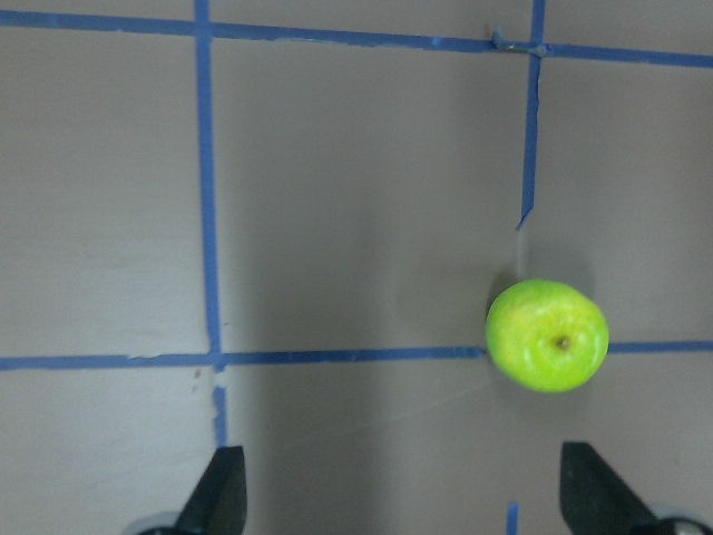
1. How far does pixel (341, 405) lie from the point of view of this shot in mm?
433
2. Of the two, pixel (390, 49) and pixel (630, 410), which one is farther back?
pixel (630, 410)
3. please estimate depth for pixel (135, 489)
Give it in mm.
423
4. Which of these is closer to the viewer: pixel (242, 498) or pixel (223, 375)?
pixel (242, 498)
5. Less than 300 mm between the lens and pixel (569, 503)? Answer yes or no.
yes
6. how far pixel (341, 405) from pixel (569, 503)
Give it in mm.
307
